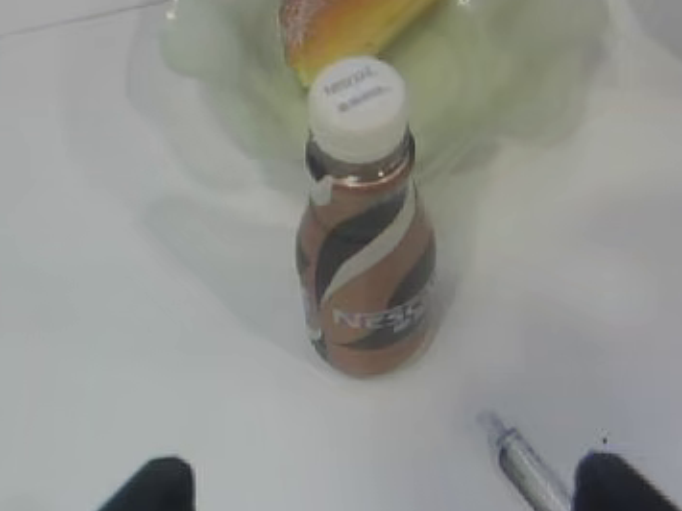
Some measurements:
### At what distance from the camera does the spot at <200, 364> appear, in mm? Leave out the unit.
438

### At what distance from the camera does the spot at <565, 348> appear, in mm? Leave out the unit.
432

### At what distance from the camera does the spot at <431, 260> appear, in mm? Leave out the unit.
372

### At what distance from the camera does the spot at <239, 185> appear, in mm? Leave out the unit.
489

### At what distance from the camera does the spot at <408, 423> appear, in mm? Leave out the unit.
417

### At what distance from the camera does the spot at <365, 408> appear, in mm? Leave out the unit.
422

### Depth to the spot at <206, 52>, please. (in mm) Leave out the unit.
482

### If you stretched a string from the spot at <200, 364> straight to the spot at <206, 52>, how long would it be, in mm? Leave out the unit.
159

